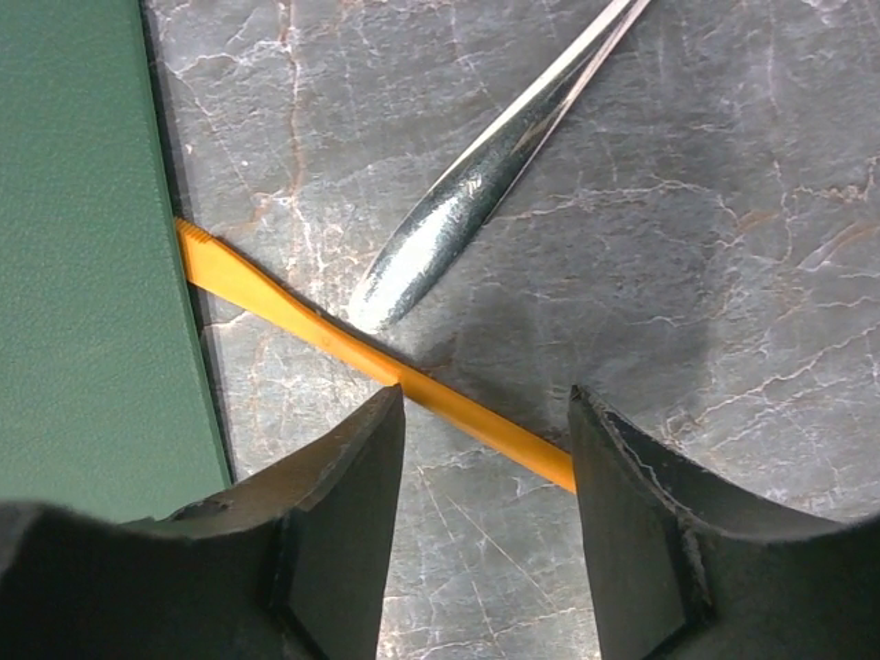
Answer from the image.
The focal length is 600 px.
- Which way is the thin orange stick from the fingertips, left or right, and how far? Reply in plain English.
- For the thin orange stick: 2.7 inches to the left.
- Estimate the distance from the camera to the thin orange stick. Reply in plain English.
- Roughly 6.0 inches from the viewpoint.
